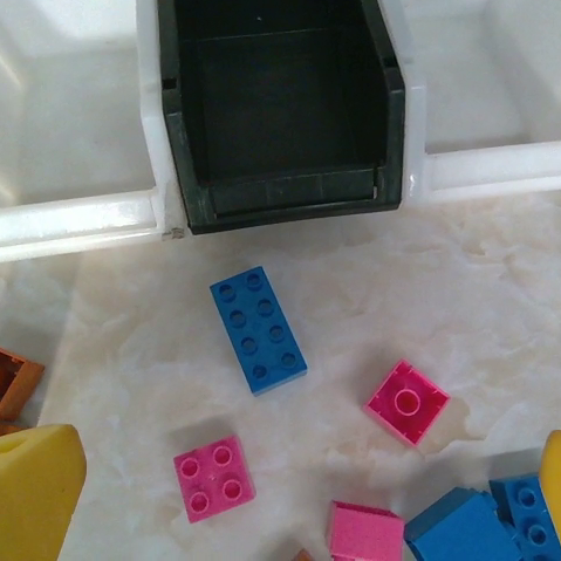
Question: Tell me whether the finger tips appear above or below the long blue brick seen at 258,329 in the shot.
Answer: below

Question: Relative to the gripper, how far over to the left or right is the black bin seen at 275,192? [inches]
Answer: left: 0.8

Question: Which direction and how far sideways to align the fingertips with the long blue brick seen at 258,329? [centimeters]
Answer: left: 2.9

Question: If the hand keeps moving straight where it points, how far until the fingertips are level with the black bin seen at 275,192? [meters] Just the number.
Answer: 0.181

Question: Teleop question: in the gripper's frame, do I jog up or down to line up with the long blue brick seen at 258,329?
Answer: down

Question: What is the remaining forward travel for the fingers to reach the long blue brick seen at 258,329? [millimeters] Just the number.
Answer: 141

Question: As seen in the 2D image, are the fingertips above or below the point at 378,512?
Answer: above

